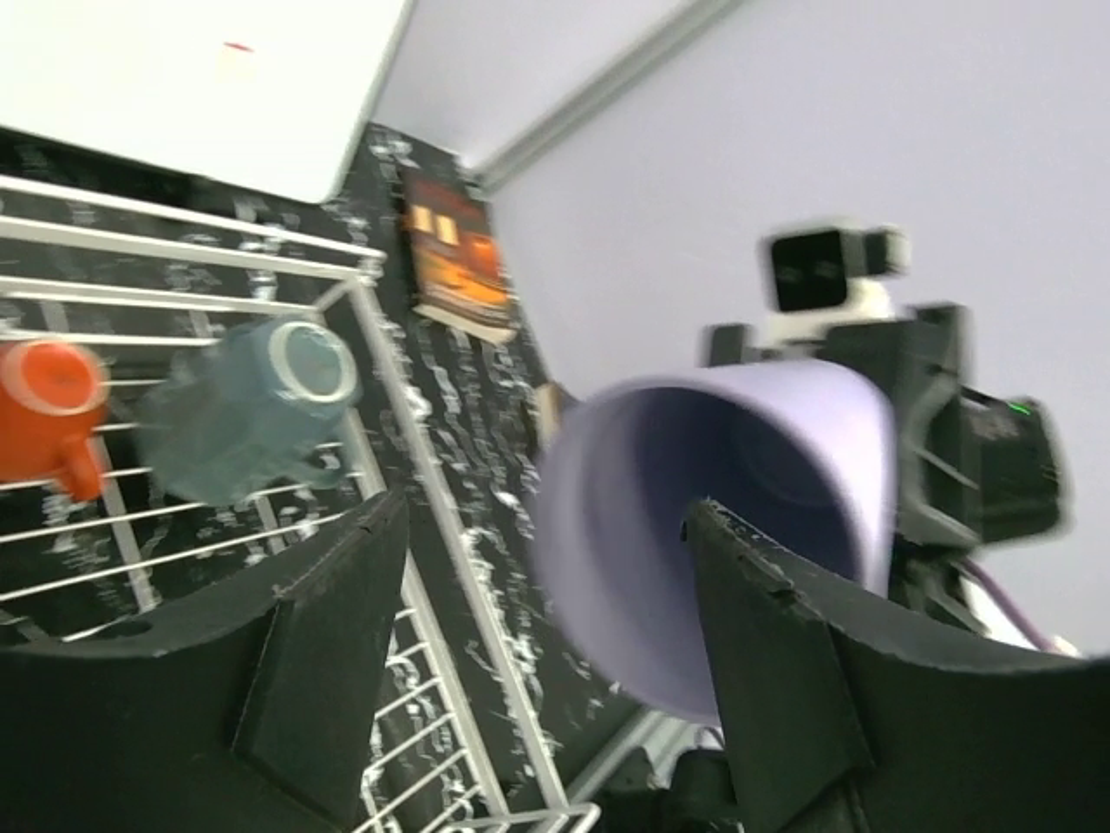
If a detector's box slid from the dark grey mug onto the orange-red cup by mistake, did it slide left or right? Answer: Left
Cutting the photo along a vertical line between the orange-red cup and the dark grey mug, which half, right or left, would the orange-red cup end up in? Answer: Left
